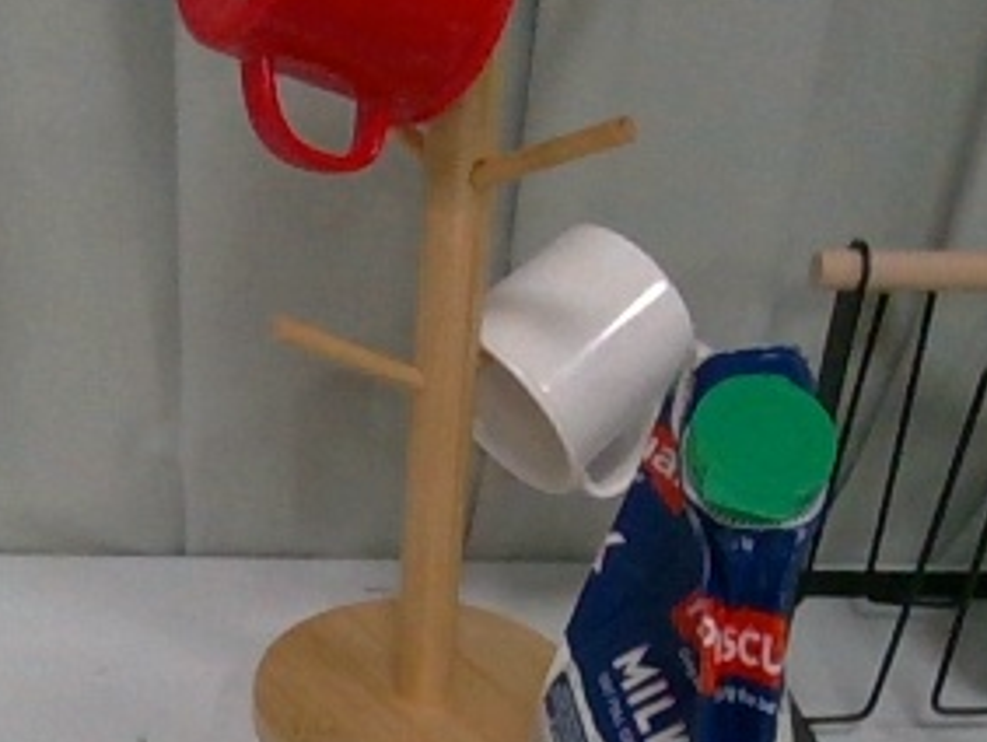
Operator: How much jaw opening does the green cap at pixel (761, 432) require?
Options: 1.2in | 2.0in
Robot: 1.2in
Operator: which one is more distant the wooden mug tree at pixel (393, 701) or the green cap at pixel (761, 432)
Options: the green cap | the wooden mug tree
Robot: the wooden mug tree
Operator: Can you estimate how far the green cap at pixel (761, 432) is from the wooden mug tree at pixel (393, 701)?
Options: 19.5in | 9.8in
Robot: 9.8in
